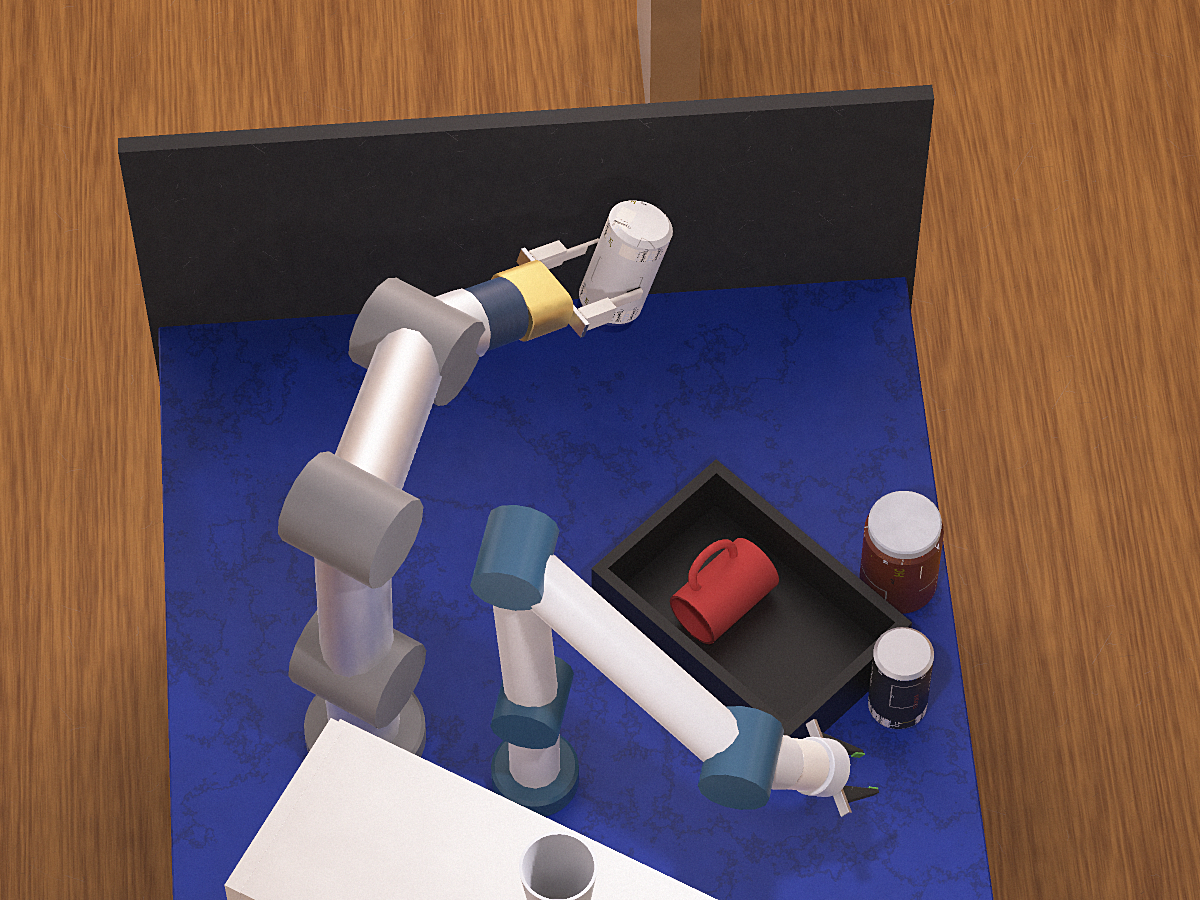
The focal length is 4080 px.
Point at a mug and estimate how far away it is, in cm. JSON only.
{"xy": [723, 588], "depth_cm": 453.1}
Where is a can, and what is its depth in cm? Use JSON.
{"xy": [900, 678], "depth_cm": 441.6}
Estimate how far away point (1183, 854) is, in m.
5.210
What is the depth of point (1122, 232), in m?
5.710
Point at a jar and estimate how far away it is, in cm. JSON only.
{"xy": [902, 550], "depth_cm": 448.0}
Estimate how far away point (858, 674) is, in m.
4.476
